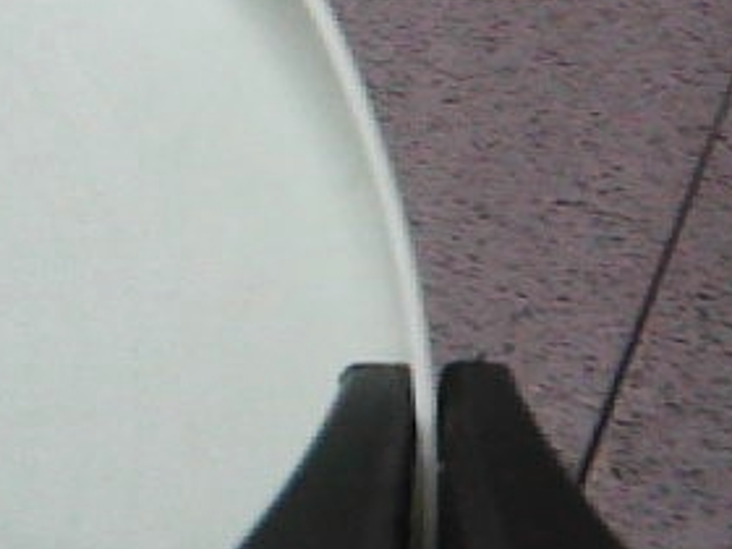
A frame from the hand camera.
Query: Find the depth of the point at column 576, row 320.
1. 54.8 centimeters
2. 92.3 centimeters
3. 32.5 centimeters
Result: 3
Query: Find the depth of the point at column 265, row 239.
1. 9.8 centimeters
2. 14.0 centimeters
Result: 2
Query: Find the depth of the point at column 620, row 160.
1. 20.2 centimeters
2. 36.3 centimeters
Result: 2
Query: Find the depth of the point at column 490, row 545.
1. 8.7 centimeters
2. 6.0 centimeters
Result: 1
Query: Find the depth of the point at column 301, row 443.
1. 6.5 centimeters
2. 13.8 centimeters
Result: 2
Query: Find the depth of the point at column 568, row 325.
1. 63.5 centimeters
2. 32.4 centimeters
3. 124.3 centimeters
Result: 2
